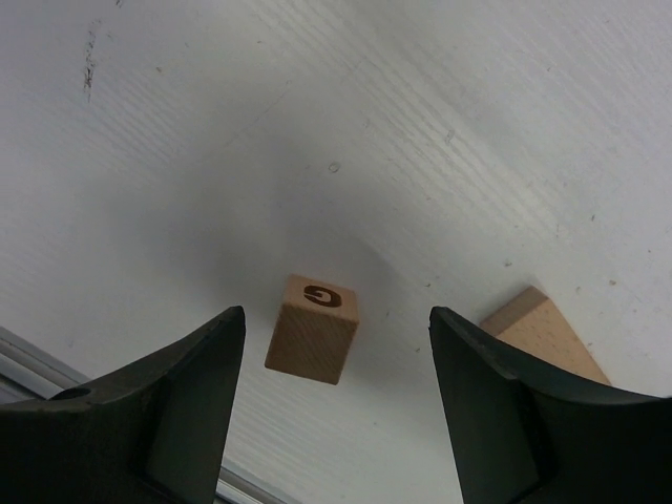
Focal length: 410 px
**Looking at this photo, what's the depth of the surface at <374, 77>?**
The surface at <374, 77> sits about 157 millimeters away.

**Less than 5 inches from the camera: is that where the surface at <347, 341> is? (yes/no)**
no

